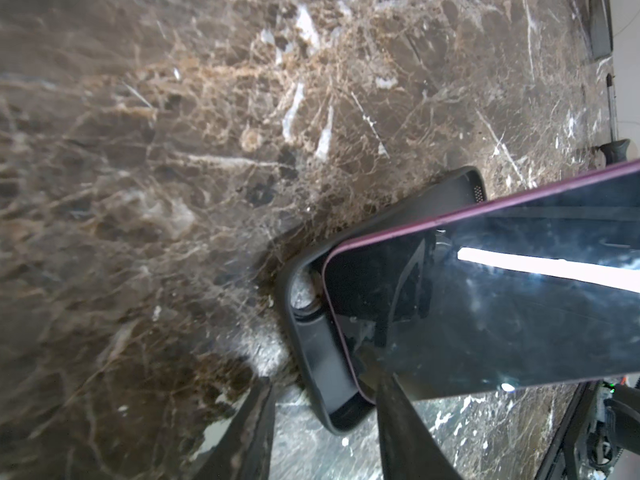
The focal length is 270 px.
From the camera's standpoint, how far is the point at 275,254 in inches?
4.09

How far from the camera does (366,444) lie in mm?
128

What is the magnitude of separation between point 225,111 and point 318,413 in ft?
0.370

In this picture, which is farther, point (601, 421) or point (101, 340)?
point (601, 421)

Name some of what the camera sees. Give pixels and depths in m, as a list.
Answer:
- phone [527, 291]: 0.091 m

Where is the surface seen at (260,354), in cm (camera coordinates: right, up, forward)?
(-2.2, -4.0, 10.1)

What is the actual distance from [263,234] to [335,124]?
56 mm

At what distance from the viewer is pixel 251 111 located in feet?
0.325

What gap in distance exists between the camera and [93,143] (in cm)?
7.6

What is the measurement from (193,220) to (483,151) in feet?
0.624

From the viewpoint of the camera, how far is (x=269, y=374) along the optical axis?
4.03 inches

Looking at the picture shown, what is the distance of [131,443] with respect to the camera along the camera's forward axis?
80 mm

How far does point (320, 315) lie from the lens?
109 mm

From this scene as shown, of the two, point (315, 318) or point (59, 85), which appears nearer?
point (59, 85)

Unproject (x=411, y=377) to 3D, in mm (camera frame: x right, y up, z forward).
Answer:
(38, -53, 110)

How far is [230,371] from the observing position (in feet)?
0.311

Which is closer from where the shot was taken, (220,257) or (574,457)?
(220,257)

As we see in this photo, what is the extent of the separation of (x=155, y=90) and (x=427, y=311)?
0.115 metres
